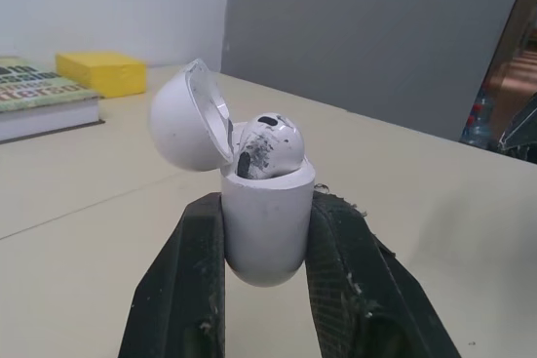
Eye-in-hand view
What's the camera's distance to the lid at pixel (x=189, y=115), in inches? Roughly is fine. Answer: Approx. 3 in
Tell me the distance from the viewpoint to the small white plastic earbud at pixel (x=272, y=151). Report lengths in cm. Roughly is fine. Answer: Approx. 8 cm
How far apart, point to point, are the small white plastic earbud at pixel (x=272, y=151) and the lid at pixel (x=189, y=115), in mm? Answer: Approx. 18 mm
